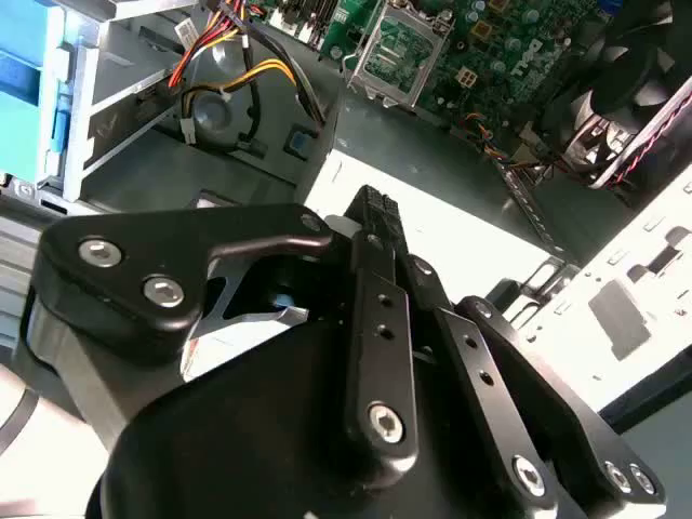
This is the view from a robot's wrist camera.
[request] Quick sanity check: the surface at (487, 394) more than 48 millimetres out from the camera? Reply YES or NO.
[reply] YES
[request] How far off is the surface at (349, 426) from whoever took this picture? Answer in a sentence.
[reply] The surface at (349, 426) sits about 62 millimetres away.
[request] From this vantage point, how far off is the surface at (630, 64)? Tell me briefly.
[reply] Maybe 211 millimetres.
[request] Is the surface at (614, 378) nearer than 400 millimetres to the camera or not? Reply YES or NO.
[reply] NO
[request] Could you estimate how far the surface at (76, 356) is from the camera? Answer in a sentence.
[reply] I'd say 72 millimetres.
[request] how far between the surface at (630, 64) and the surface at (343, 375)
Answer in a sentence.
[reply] My estimate is 229 millimetres.
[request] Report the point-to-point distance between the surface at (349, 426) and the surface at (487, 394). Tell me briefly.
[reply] Roughly 33 millimetres in a straight line.
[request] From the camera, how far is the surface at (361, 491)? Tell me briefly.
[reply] Estimated at 63 millimetres.
